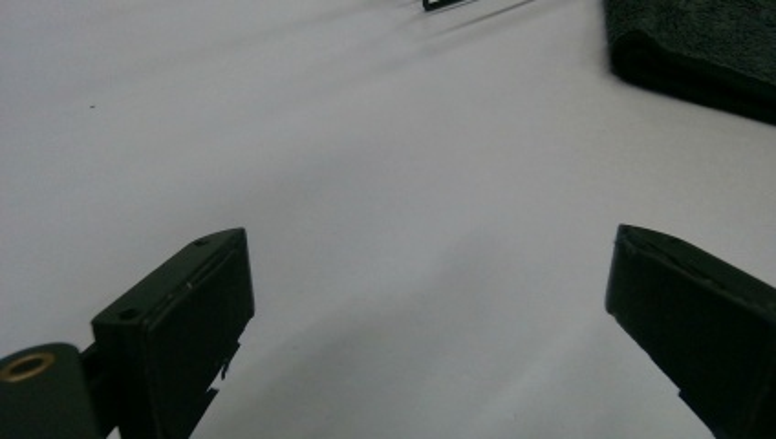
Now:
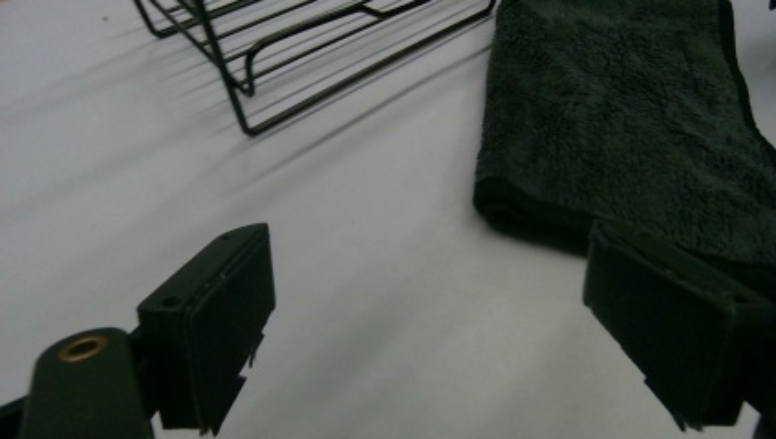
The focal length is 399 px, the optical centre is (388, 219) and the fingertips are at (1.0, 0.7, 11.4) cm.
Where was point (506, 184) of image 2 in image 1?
[643, 34]
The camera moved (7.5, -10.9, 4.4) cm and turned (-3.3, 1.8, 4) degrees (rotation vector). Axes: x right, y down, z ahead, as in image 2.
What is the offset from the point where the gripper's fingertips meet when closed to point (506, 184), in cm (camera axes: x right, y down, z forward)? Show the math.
Same point in image 1: (643, 34)
Lens distortion: small
Without the rotation = (643, 34) rotated by (3.3, -1.8, -4) degrees = (619, -8)
Shift in y = -8 - 184 = -192 px
Pixels from centre = -8 - 219 = -227 px
Depth = (focal length * move down - pixels from centre * move ahead) / shift = (399 * (-10.9) - (-227) * 4.4) / (-192) = (-4349.1 - (-998.8)) / (-192) = -3350.3 / (-192) = 17.4 cm
Right of the camera = (x - centre x) * depth / focal length = (506 - 388) * 17.4 / 399 = 5.1 cm
Down from the camera = (y - centre y) * depth / focal length = (184 - 219) * 17.4 / 399 = -1.5 cm
Offset = (right, down, depth) - fingertips = (5.1, -1.5, 17.4) - (1.0, 0.7, 11.4) = (4.1, -2.2, 6.0) cm
Is that point where the fingertips would close? no
